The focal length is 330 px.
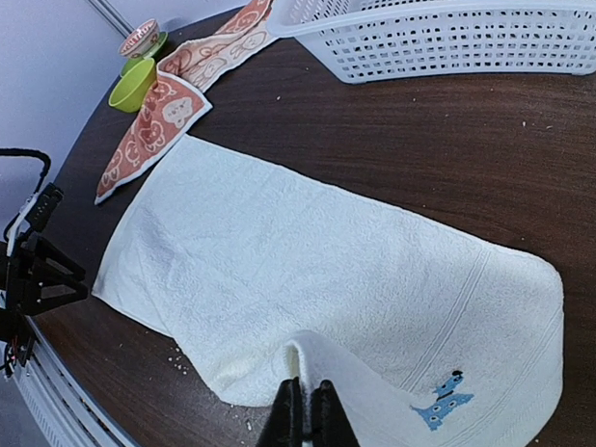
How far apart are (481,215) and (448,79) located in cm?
14.9

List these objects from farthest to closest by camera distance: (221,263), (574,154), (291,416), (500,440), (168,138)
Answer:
1. (168,138)
2. (221,263)
3. (574,154)
4. (500,440)
5. (291,416)

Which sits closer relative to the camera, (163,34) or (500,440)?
(500,440)

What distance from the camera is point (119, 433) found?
0.266 metres

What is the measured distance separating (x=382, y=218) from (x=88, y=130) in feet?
2.299

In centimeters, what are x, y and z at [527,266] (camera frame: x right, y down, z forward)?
(15.5, 3.0, 18.3)

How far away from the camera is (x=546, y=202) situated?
19.5 cm

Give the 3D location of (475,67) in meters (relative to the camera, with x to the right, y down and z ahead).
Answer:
(0.166, -0.145, 0.251)

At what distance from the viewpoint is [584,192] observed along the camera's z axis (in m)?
0.182

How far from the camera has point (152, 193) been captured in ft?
1.288

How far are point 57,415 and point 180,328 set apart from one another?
28.5cm

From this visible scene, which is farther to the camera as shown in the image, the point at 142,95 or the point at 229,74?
the point at 142,95

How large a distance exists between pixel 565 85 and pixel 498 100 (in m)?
0.080

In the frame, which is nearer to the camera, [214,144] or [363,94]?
[363,94]

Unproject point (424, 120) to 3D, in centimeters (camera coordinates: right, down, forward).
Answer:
(11.4, -9.2, 27.0)

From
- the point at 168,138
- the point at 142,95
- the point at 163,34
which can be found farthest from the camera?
the point at 163,34

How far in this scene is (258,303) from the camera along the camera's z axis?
0.263 m

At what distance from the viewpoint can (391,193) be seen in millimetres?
256

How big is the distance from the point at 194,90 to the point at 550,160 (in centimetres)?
45.9

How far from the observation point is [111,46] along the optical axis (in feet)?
2.350

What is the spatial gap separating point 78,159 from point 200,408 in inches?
23.28

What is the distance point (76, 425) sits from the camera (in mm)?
295

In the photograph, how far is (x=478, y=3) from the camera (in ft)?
0.541
